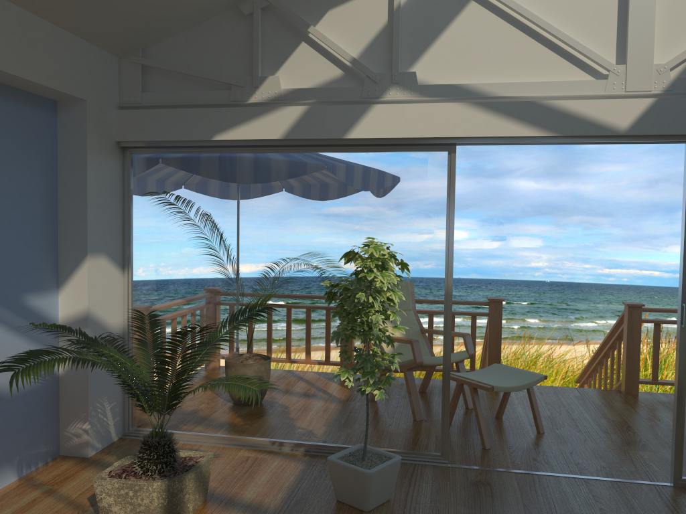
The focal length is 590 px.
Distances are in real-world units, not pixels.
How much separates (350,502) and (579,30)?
2.93m

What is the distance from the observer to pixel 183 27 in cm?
383

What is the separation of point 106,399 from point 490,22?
3371 millimetres

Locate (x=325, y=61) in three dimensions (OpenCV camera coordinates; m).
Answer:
(-0.11, -1.22, 3.71)

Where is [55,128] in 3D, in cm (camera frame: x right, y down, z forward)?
(-175, -79, 362)

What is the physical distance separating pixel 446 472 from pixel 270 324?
4.67 feet

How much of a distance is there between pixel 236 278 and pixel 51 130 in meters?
1.43

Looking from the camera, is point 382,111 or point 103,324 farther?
point 103,324

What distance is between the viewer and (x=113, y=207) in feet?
12.8

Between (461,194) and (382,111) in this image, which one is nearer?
(382,111)

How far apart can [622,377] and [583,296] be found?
14.8 ft

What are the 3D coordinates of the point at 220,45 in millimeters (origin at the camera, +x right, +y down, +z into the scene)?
(-789, -1368, 3833)

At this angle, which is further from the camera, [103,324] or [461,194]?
[461,194]

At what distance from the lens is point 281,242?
3843mm

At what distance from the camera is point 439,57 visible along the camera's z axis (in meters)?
3.59

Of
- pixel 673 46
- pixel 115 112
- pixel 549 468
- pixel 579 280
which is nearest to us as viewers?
pixel 673 46

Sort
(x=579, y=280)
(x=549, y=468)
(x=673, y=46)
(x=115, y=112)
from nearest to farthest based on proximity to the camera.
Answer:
(x=673, y=46), (x=549, y=468), (x=115, y=112), (x=579, y=280)

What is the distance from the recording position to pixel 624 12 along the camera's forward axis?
133 inches

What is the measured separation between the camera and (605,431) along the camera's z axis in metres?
4.34

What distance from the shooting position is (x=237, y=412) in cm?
395

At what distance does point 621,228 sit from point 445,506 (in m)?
7.64

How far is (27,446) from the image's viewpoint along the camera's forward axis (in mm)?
3440

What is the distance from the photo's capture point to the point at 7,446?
3.29 m
